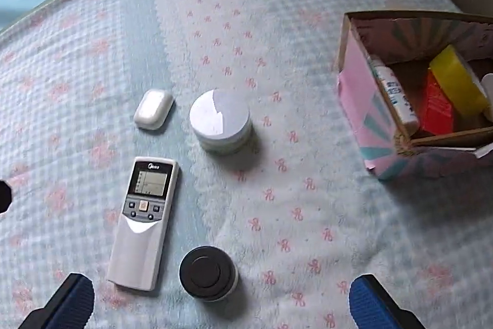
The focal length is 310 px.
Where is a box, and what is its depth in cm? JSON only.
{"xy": [407, 39], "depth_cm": 30.4}
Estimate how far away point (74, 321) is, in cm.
9.4
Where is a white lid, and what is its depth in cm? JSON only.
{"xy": [220, 113], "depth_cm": 33.7}
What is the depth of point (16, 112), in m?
0.461
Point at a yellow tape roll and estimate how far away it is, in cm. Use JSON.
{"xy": [462, 86], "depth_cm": 25.8}
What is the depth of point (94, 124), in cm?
41.2
